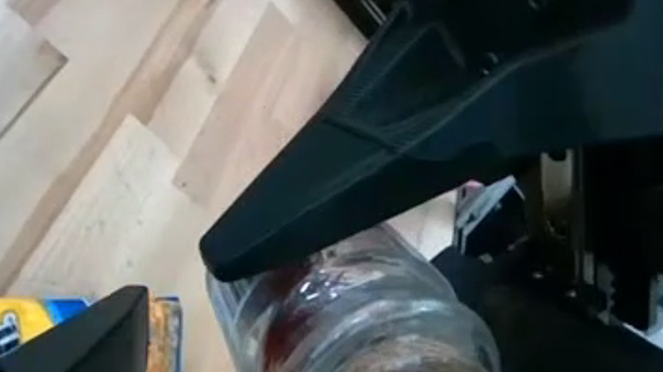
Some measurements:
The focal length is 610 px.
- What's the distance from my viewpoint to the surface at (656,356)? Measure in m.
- approximately 0.082 meters
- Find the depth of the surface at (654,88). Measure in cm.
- approximately 9.9 centimeters
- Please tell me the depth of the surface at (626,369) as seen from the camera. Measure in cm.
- approximately 7.6 centimeters
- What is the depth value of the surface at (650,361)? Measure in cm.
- approximately 8.0 centimeters
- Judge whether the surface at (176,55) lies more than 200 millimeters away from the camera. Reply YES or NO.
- YES
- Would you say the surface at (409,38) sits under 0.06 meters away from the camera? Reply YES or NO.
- NO
